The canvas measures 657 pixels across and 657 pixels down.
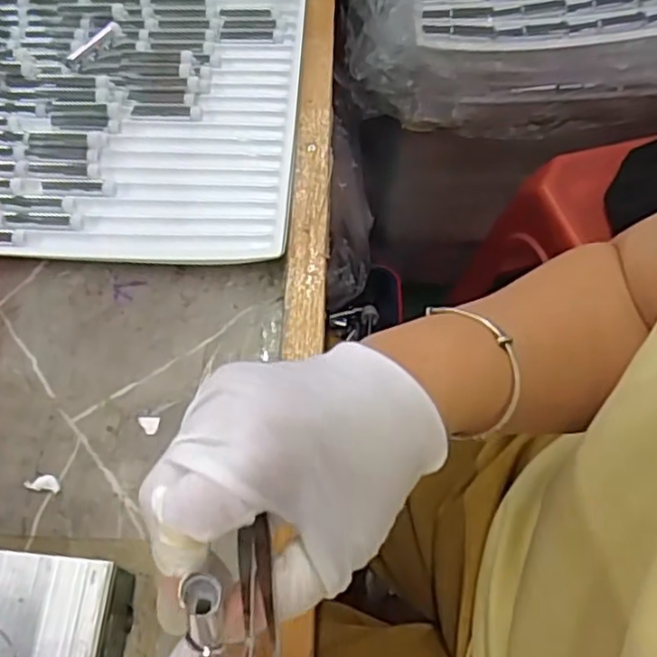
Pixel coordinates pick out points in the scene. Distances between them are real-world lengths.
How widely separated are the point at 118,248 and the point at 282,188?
0.136 metres

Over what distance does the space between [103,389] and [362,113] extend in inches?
22.68

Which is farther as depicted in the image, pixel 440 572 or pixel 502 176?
pixel 502 176

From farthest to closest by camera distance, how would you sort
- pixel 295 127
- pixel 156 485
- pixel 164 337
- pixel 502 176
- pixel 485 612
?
pixel 502 176, pixel 295 127, pixel 164 337, pixel 485 612, pixel 156 485

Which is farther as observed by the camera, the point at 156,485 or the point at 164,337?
the point at 164,337

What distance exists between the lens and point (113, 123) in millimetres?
546

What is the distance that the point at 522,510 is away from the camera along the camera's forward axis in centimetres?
43.9

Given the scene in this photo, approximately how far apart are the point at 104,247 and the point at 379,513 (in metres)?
0.325

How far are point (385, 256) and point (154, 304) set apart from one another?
2.344ft

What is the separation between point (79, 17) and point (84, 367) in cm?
37.0

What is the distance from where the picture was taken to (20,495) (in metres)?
0.423

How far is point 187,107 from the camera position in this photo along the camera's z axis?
56.0 centimetres

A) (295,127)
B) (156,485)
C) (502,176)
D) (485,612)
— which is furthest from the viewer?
(502,176)

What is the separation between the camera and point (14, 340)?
1.549ft

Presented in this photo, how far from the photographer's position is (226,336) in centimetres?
48.3

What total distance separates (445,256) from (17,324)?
82.8 cm

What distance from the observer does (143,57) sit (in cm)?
57.0

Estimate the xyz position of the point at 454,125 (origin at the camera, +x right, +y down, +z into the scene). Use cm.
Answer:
(15.6, -26.0, 85.9)

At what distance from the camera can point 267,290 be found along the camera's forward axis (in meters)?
0.502

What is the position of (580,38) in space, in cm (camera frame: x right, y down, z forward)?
(27.9, -32.8, 76.8)

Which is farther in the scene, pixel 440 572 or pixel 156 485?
pixel 440 572

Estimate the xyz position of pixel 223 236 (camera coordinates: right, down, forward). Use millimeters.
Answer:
(-80, -70, 495)

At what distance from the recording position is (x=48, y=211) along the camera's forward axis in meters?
0.502
